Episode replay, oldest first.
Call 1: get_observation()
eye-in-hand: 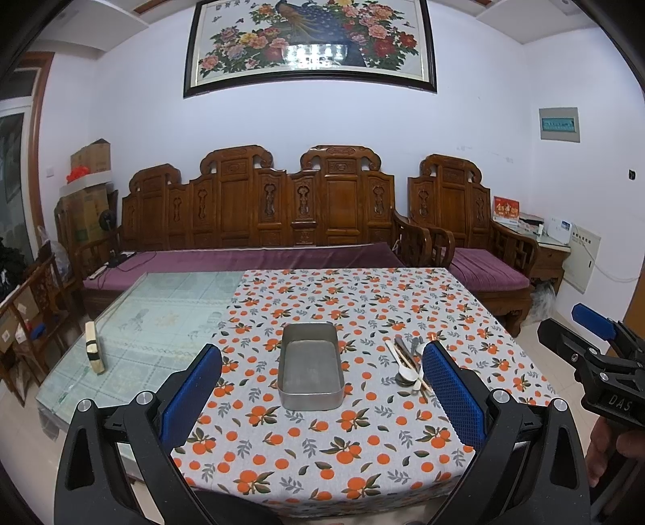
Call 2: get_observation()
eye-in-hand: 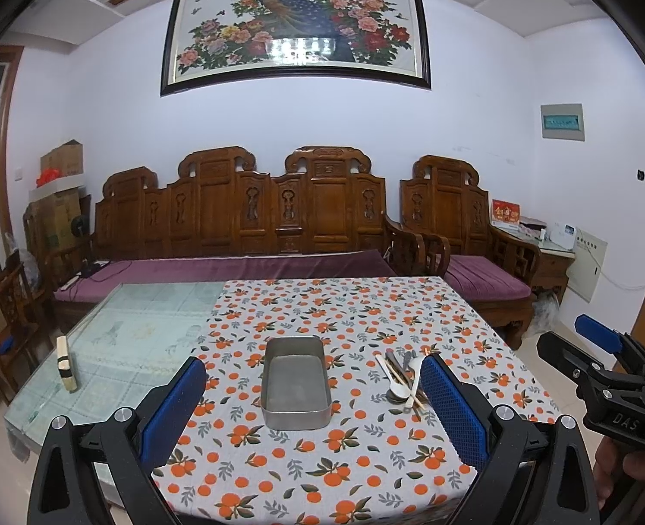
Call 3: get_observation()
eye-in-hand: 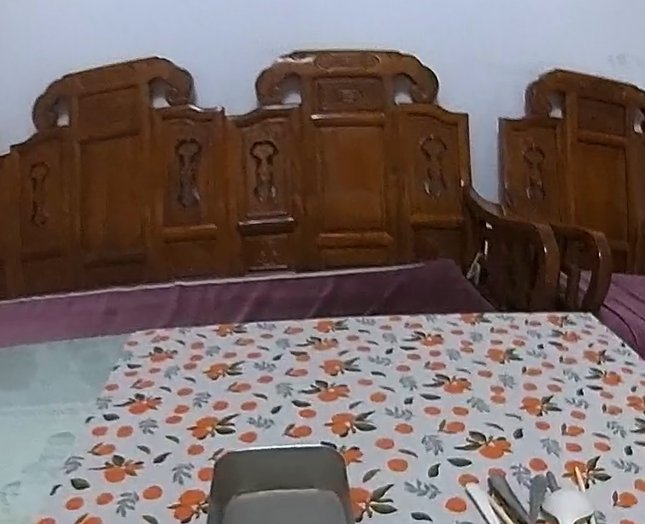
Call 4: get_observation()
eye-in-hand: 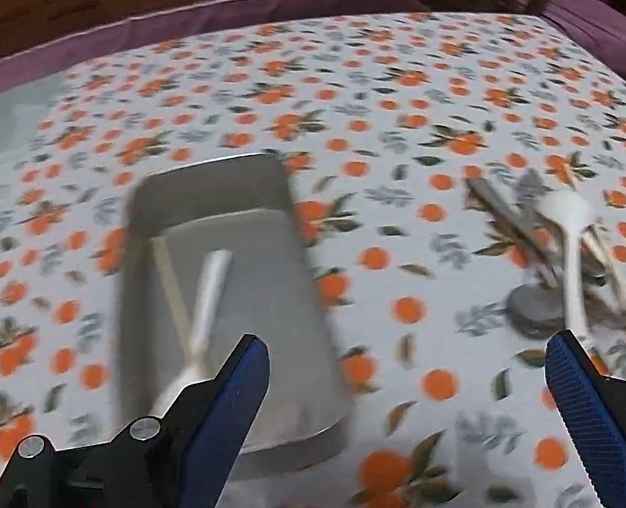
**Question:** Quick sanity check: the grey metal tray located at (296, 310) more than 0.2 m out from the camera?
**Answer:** yes

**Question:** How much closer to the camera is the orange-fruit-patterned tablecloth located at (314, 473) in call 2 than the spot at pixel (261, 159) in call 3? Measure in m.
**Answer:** 1.19

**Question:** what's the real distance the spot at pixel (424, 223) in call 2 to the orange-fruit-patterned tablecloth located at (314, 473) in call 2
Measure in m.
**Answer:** 1.59

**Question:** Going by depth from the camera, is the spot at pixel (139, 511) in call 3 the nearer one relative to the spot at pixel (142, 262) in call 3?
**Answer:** yes

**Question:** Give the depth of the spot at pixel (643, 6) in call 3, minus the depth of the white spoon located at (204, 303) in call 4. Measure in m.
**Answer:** 1.15

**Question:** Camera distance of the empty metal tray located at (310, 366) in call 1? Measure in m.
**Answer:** 0.52

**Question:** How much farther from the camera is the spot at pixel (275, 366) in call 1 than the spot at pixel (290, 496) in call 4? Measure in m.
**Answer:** 0.30

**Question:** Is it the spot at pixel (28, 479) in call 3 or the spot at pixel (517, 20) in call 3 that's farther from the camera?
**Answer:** spot at pixel (517, 20) in call 3

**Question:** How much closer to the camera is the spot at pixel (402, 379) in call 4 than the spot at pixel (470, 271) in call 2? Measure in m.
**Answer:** 1.05

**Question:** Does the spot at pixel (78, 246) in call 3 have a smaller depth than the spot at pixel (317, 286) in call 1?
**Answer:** no

